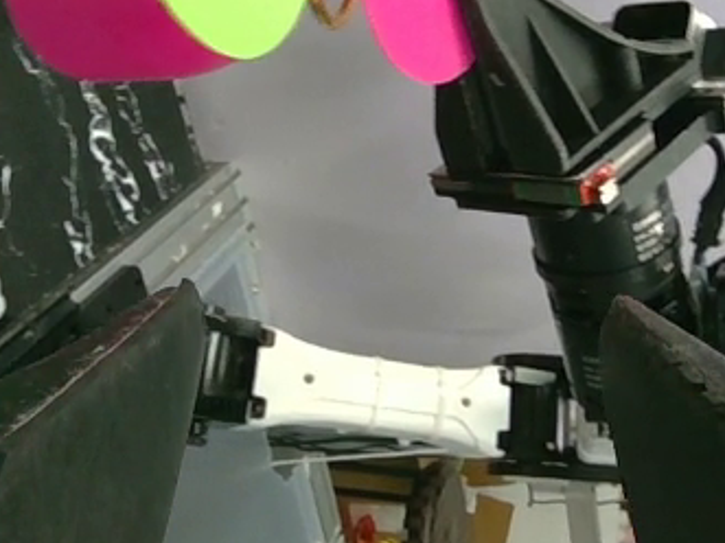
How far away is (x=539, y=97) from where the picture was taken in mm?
286

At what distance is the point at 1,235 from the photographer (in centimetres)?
56.4

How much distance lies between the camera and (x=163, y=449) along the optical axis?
130 mm

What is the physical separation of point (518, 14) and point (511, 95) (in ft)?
0.09

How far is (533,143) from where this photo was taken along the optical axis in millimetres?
280

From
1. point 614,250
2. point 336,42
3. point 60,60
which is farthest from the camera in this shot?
point 336,42

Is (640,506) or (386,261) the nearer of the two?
(640,506)

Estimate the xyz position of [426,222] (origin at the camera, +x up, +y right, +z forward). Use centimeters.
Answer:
(4.7, 6.0, 80.3)

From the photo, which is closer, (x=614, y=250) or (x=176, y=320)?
(x=176, y=320)

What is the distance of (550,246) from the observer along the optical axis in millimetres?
328

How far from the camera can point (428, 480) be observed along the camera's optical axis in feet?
6.01

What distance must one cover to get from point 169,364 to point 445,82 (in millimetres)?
161

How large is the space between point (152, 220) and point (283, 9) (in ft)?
1.85

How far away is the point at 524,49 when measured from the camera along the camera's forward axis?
0.916 feet

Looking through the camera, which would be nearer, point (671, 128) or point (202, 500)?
point (671, 128)

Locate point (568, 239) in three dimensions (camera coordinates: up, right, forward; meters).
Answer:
(0.012, 0.078, 0.320)

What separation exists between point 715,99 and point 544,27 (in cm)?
8.3

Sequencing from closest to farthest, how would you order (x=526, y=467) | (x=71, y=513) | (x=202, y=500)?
(x=71, y=513)
(x=526, y=467)
(x=202, y=500)

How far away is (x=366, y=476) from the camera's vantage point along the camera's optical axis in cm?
211.4

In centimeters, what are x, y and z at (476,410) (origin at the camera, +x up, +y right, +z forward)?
(-9.7, 8.1, 61.3)

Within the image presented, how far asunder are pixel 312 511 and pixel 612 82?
808 mm

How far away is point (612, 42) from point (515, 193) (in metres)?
0.07

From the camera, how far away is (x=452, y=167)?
31.3 centimetres
